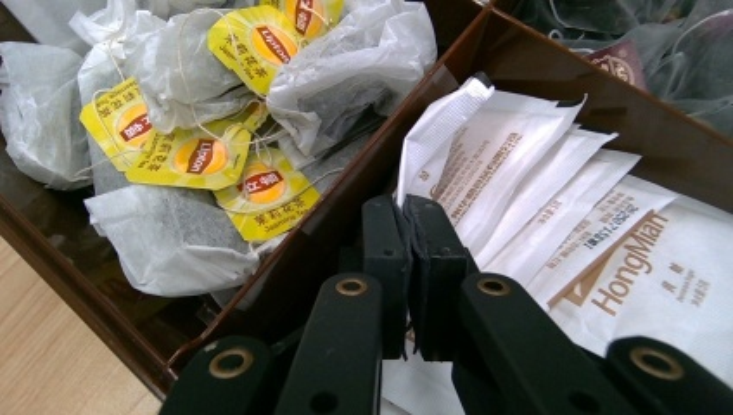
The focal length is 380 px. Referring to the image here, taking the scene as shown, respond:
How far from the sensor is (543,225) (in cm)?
10.3

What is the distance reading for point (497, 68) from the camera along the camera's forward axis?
123 millimetres

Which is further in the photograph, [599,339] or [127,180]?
[127,180]

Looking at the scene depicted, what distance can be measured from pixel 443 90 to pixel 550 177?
0.137 feet

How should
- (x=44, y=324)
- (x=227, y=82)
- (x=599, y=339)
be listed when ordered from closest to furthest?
(x=599, y=339) < (x=227, y=82) < (x=44, y=324)

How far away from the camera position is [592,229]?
10.2 centimetres

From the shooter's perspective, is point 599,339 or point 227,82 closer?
point 599,339

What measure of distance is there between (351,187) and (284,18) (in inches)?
2.68

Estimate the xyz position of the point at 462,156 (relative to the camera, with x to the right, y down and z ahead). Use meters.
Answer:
(0.032, -0.017, 0.124)

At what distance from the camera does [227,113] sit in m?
0.116

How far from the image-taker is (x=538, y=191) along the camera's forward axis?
0.107m

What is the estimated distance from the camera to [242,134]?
0.389ft

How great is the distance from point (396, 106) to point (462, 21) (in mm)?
32

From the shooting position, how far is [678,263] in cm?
9.9

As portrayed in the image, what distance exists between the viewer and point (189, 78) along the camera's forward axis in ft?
0.344

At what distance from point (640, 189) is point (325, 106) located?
3.74 inches

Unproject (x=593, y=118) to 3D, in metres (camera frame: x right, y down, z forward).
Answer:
(0.069, -0.027, 0.113)

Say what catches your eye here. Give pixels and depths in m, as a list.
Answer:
- white sachet (484, 165): 0.117 m
